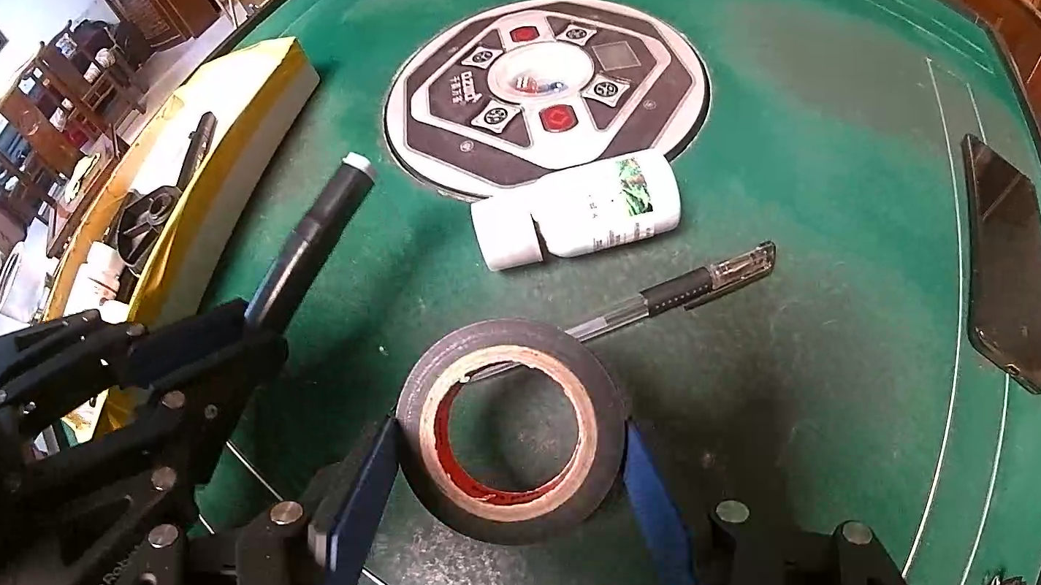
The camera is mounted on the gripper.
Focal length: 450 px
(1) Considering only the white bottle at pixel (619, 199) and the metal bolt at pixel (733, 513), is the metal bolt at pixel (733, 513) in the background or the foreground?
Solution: the foreground
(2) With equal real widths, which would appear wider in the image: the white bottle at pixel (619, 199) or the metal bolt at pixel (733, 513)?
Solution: the metal bolt
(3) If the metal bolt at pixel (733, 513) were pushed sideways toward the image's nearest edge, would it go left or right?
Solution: right
